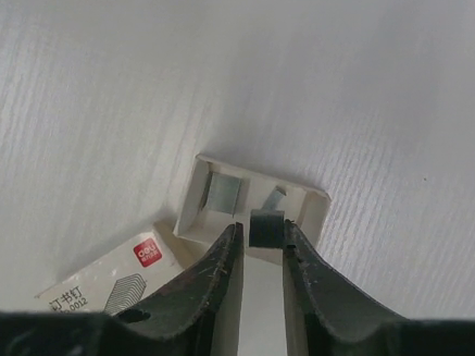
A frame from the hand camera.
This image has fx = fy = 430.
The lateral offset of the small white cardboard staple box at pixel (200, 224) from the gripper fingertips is 2.5 centimeters to the left.
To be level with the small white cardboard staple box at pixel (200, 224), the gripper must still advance 1.1 centimeters.
